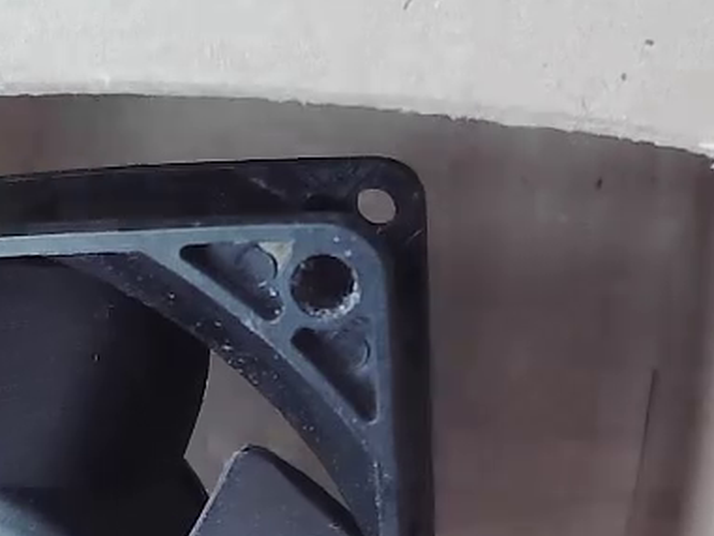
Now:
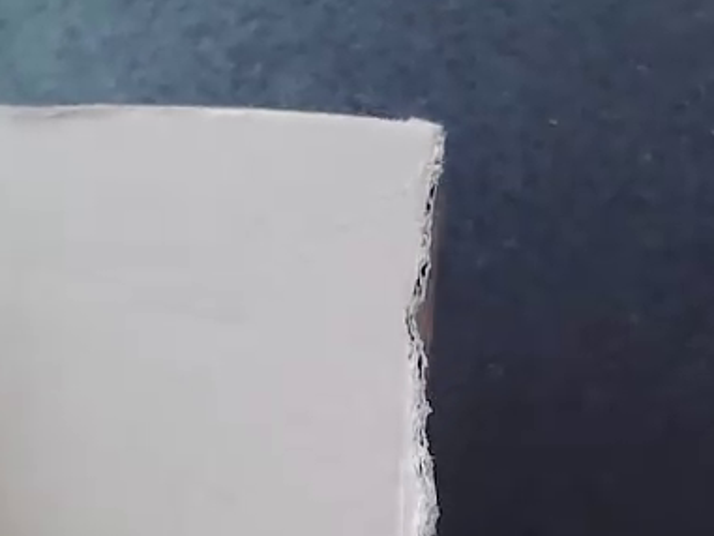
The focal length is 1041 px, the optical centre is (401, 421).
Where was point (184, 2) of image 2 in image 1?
out of view
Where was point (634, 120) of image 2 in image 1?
out of view
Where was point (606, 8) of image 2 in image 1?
out of view
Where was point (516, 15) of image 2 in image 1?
out of view
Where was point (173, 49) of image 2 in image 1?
out of view
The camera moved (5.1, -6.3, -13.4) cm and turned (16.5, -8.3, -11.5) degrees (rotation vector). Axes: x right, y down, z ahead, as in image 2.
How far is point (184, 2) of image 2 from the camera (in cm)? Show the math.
Match in image 1: out of view, so can't triangulate
Depth by eye ≈ 32.6 cm
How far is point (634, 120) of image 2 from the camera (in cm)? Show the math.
Match in image 1: out of view, so can't triangulate
Depth by eye ≈ 27.4 cm
